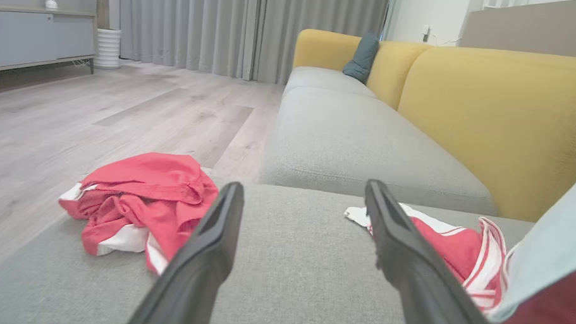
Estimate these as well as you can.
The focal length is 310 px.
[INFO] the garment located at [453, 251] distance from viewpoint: 34.5 cm
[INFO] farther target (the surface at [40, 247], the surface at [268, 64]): the surface at [268, 64]
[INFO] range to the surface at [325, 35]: 280.2 cm
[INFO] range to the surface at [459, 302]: 6.0 cm
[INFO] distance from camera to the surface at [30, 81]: 226.4 cm
